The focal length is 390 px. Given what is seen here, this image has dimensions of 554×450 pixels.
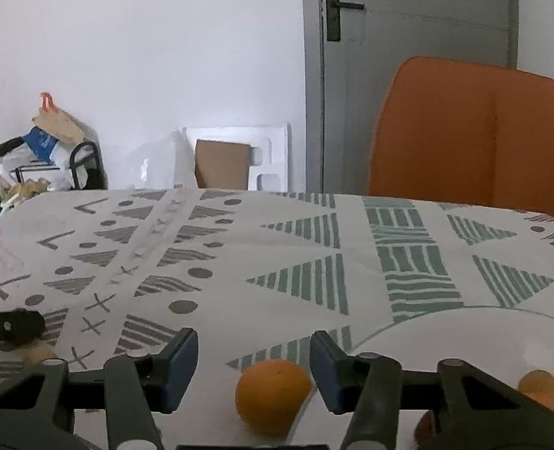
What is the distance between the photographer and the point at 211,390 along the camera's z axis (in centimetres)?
20.2

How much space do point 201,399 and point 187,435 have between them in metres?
0.024

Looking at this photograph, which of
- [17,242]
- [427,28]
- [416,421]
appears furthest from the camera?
[427,28]

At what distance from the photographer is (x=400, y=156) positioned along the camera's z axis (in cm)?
58.8

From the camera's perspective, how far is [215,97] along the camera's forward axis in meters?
1.621

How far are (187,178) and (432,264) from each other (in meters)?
1.439

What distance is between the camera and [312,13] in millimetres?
1396

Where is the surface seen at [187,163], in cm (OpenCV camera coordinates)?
(-38.5, -26.8, 164.8)

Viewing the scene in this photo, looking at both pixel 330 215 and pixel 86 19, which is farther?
pixel 86 19

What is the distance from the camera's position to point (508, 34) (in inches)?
50.59

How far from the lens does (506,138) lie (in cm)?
61.5

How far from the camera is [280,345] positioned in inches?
9.15

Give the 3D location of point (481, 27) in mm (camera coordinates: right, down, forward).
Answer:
(846, -815, 1302)

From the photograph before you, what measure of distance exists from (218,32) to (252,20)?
152 millimetres

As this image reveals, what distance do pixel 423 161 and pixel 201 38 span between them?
126.9 centimetres

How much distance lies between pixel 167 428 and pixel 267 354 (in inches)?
2.94

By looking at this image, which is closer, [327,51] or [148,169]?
[327,51]

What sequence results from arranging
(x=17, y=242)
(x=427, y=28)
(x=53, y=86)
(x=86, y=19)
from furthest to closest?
(x=53, y=86), (x=86, y=19), (x=427, y=28), (x=17, y=242)

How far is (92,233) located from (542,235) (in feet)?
1.558

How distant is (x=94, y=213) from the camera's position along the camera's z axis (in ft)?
1.376

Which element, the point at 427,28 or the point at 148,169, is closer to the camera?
the point at 427,28

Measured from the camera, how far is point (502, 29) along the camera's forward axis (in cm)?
128.4

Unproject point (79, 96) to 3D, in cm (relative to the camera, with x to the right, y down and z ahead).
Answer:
(-96.1, -64.9, 168.5)
